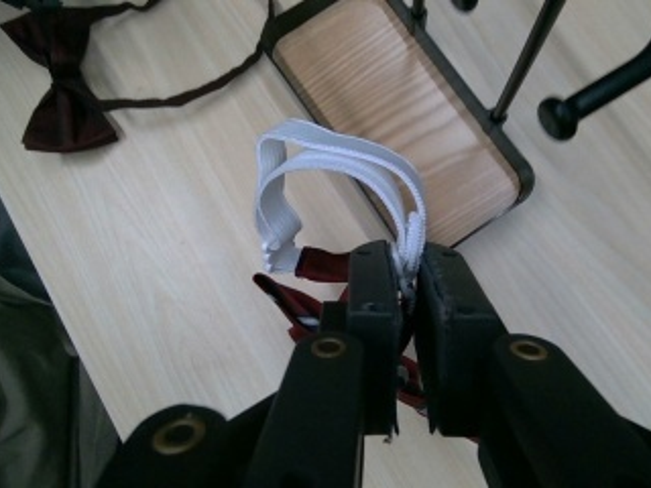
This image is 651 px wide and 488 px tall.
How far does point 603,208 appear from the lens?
0.293 meters

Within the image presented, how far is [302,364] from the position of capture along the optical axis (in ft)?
0.225

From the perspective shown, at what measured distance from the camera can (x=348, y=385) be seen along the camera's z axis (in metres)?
0.064

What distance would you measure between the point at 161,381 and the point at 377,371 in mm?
275

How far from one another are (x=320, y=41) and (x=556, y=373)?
1.025ft

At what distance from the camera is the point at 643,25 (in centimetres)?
30.6

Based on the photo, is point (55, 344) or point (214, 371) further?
point (55, 344)

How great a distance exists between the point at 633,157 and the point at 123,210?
0.368m

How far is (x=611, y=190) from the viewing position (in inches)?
11.56

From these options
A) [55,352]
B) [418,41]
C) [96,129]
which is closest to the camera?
[418,41]

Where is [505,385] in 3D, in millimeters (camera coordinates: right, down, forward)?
(27, 21, 64)

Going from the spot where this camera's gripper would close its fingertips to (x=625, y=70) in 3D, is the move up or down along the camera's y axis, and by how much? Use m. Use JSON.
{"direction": "up", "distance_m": 0.054}

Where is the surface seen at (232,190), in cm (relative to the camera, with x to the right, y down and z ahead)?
(-6.6, -3.9, 32.6)

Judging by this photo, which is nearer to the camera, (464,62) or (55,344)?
(464,62)

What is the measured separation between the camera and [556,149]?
0.302 m

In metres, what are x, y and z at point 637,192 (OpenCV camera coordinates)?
(0.218, -0.036, 0.291)

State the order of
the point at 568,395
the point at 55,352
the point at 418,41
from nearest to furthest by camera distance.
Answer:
the point at 568,395
the point at 418,41
the point at 55,352

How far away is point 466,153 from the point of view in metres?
0.301

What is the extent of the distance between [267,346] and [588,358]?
8.57 inches

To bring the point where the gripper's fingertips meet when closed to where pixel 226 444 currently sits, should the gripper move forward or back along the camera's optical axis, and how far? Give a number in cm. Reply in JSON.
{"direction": "back", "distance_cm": 5.4}

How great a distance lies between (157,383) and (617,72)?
31.4 centimetres

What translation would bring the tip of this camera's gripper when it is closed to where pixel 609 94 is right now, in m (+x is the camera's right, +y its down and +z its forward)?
(0.060, -0.047, 0.002)

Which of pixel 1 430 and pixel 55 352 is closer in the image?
pixel 1 430

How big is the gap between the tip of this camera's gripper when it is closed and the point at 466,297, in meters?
0.033

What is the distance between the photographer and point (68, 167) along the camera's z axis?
1.128 ft

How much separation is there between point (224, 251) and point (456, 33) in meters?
0.234

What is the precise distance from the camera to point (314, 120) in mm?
319
